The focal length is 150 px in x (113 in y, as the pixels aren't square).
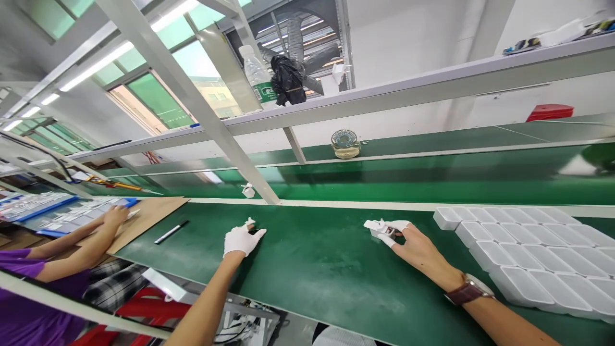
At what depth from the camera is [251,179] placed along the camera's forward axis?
56.4 centimetres

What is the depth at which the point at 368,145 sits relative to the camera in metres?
2.506

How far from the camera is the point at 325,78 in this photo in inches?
14.55

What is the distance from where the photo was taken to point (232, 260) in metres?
0.390

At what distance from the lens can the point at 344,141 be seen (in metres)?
0.922

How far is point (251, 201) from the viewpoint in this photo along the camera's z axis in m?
0.745

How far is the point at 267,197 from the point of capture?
63.9cm

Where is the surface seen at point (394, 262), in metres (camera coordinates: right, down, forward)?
(0.203, 0.280, 0.361)

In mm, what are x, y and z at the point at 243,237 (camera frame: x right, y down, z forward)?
(-216, 269, 484)

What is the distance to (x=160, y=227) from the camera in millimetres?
756

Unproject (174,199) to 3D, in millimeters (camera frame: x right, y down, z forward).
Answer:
(-917, 225, 1018)

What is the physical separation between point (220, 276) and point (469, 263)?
1.889 ft

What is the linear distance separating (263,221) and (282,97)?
574 mm

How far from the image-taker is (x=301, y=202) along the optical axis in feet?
2.064
